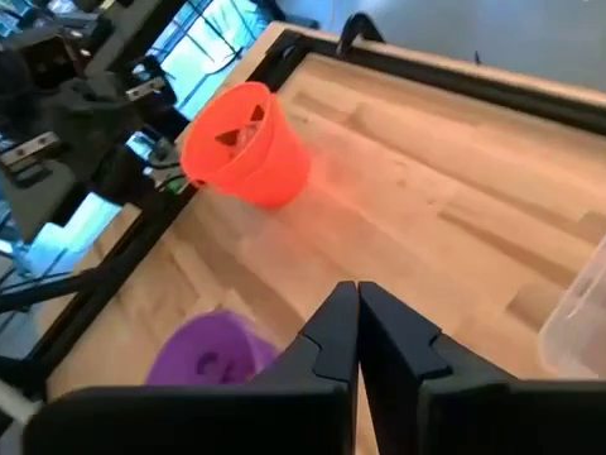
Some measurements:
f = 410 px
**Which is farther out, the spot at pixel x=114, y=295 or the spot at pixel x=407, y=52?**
The spot at pixel x=114, y=295

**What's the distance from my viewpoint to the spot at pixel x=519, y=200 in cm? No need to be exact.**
38cm

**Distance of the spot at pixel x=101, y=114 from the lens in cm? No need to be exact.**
36cm

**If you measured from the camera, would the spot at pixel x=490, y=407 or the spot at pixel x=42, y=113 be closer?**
The spot at pixel x=490, y=407

